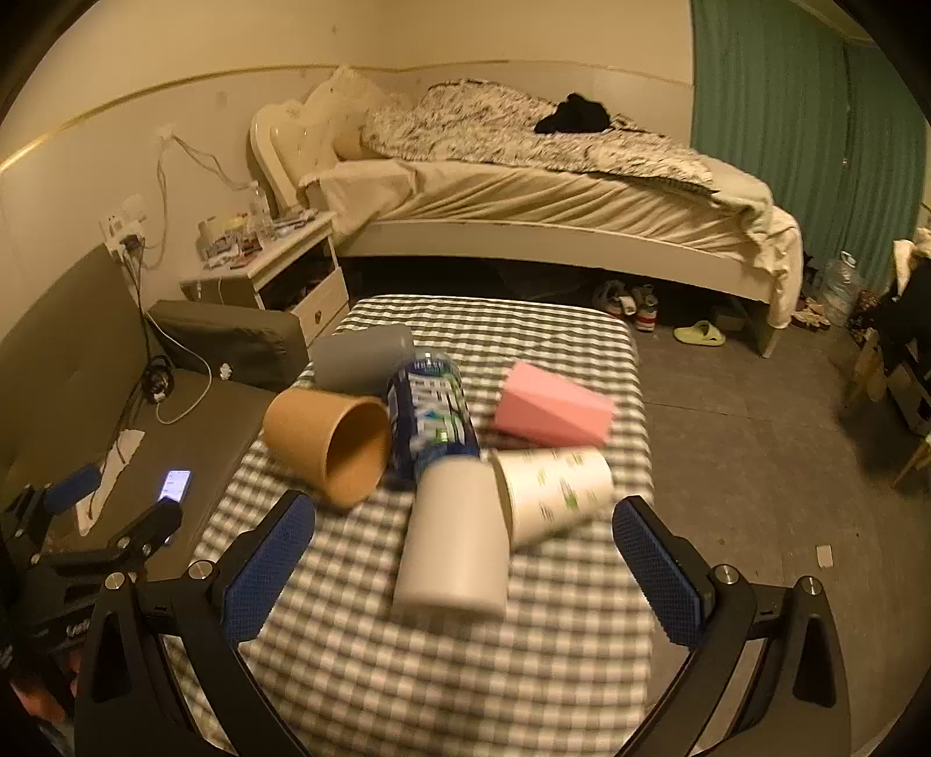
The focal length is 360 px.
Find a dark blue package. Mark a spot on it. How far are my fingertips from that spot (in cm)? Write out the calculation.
Where the fingertips would meet: pixel (467, 490), depth ~ 12.9 cm
Dark blue package: pixel (431, 424), depth ~ 26.1 cm
Forward = object depth - fingertip depth = 26.1 - 12.9 = 13.2 cm
Right of the fingertips ~ -2.6 cm
Down from the fingertips ~ -1.2 cm
Total distance = sqrt(forward**2 + right**2 + down**2) = sqrt(13.2**2 + (-2.6)**2 + (-1.2)**2) = 13.5 cm
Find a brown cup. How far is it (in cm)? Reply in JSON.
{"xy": [350, 453], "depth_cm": 31.4}
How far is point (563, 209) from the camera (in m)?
1.03
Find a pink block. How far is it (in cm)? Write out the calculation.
Pixel: (544, 408)
Edge pixels: (502, 393), (609, 428)
Apparent size = sqrt((609 - 502)**2 + (428 - 393)**2) = 113 px
Actual size ~ 9.3 cm
Depth = focal length * actual size / apparent size = 360 * 9.3 / 113 = 29.6 cm
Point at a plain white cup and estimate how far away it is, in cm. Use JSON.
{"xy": [457, 550], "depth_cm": 19.3}
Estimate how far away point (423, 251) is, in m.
1.23
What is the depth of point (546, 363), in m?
0.40
